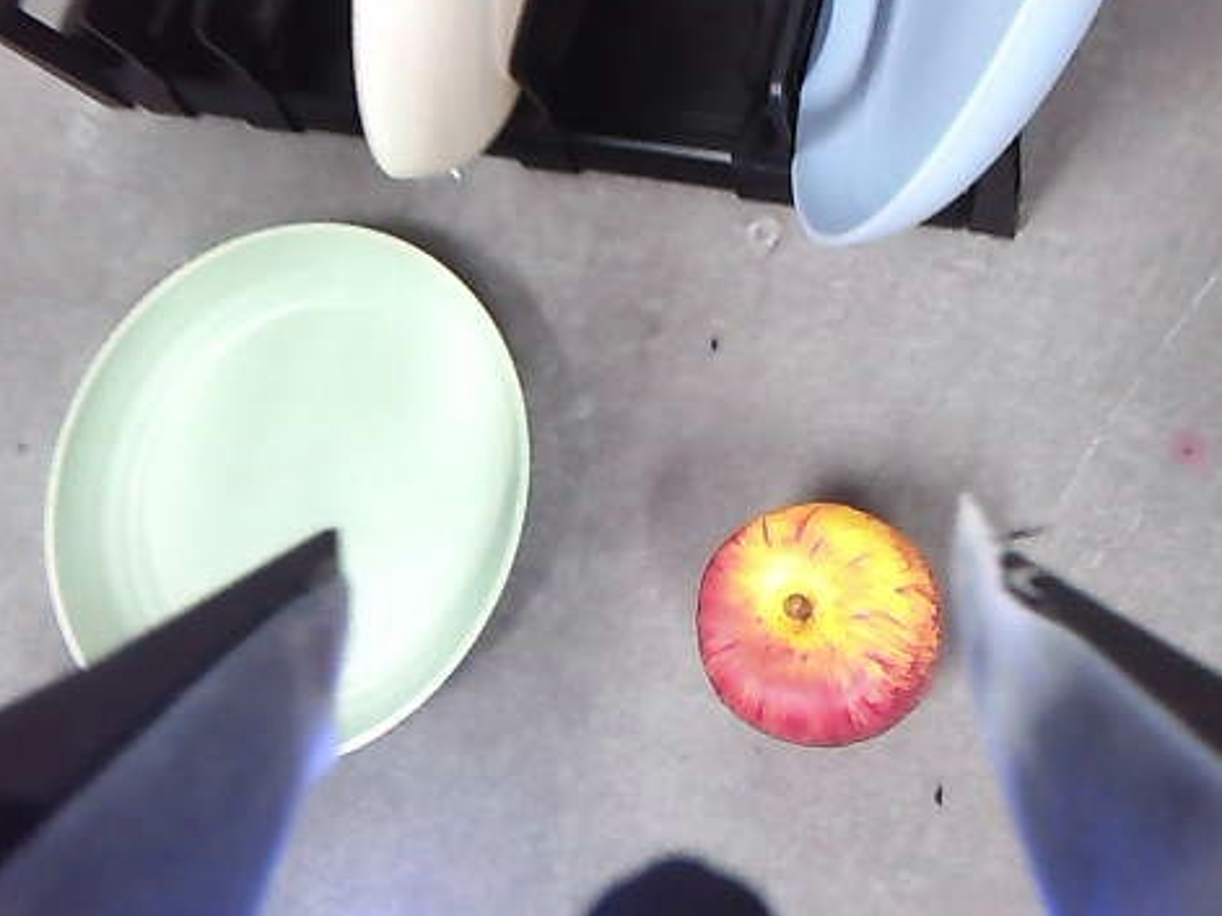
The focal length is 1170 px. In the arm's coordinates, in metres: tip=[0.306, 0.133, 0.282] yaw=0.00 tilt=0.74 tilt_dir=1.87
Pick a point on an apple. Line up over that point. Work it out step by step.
Apple: pixel (823, 624)
Spot straight below the gripper: (851, 668)
Offset right in the image ≈ -0.007 m
Offset up in the image ≈ 0.012 m
Image right, in the arm's axes = (cos(yaw), sin(yaw)) = (cos(0.00), sin(0.00)) = (1.000, 0.000)
Image up, in the arm's axes = (-sin(yaw), cos(yaw)) = (0.000, 1.000)
Move = offset right × image right + offset up × image up = -0.007 × (1.000, 0.000) + 0.012 × (0.000, 1.000) = (-0.007, 0.012) m
New position = tip + move = (0.306, 0.133) + (-0.007, 0.012) = (0.299, 0.145) m
Distance to move = √((-0.007)² + 0.012²) = 0.014 m
Lined up before moving (within 0.02 m)? 0.014 < 0.02, so yes
